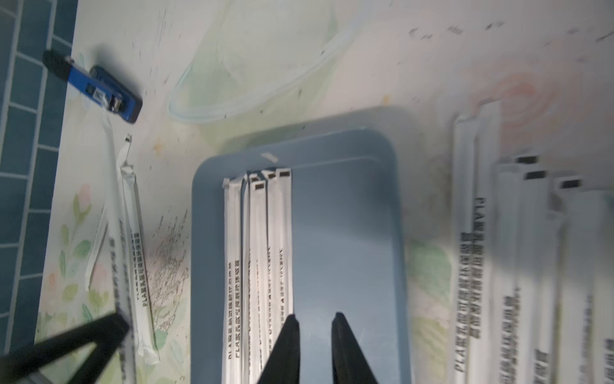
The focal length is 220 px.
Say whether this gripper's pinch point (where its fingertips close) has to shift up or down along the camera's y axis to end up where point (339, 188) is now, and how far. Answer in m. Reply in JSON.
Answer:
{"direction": "up", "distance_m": 0.058}

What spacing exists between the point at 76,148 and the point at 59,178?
69 millimetres

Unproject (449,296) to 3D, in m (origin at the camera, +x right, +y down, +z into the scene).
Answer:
(0.104, 0.068, 0.159)

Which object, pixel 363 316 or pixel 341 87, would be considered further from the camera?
pixel 341 87

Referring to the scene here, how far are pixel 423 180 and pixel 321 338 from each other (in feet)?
0.502

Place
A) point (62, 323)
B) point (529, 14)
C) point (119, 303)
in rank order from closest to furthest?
point (529, 14)
point (119, 303)
point (62, 323)

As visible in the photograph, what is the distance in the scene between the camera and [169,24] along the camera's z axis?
31.5 centimetres

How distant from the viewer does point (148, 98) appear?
319 millimetres

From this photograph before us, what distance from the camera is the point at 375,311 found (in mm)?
176

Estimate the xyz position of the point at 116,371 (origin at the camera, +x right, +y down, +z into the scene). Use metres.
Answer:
(-0.268, 0.227, 0.300)

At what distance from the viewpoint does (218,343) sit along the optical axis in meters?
0.221

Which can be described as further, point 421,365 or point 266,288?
point 266,288

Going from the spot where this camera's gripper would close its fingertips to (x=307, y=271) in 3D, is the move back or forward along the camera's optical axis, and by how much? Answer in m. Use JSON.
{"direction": "forward", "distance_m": 0.105}

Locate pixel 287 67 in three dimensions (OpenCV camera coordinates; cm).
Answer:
(-2.1, -12.9, 22.9)

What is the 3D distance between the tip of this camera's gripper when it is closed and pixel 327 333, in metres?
0.114

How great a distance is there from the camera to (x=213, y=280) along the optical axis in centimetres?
21.9

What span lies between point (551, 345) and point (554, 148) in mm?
116

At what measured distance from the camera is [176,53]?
30.2 centimetres

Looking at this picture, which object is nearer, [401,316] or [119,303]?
[401,316]

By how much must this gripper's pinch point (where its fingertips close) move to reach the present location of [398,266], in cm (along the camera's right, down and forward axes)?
(7.2, 0.1, 7.7)

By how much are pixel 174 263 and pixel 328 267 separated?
0.669ft

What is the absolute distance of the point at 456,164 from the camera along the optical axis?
0.160 metres

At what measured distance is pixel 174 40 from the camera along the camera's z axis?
1.007 ft

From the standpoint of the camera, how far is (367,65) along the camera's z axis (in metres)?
0.196

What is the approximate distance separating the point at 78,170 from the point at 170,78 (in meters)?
0.249

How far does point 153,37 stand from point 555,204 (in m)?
0.491

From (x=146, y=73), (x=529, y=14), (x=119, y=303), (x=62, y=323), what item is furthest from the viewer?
(x=62, y=323)
